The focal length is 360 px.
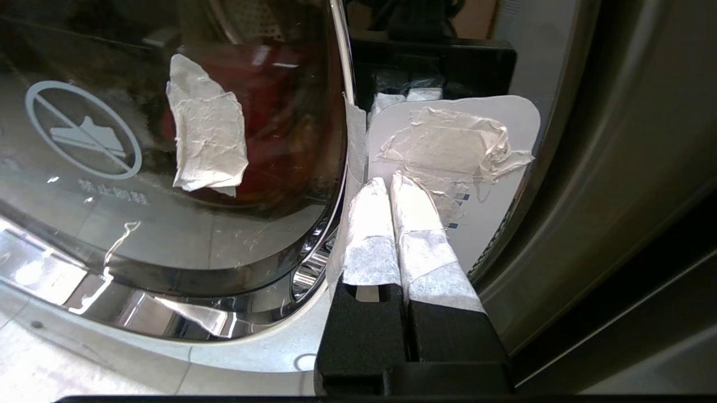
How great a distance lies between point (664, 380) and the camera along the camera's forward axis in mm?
166

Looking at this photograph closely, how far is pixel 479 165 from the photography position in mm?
147

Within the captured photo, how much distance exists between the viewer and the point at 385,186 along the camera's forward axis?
141 millimetres

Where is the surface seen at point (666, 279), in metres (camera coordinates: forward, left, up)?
(0.160, -0.136, -0.034)

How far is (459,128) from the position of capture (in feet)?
0.455

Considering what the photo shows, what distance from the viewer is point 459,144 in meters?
0.142

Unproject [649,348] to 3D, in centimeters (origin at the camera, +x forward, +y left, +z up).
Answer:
(16.9, -13.7, -6.9)

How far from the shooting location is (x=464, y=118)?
0.137 metres

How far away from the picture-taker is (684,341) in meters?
0.156

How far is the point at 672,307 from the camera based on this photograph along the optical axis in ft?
0.520

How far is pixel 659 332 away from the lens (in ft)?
0.539

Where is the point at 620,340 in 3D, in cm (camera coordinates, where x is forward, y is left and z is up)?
(18.1, -13.2, -7.0)
